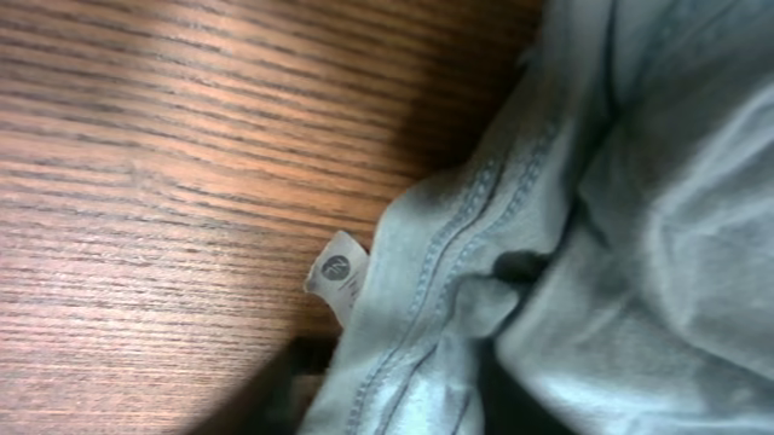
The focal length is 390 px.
Input: How would the fingertips need to move, in cm along the camera axes x right, y down, z forward, to reach the small white label? Give x, y, z.
Output: (-1.1, -2.1, -0.6)
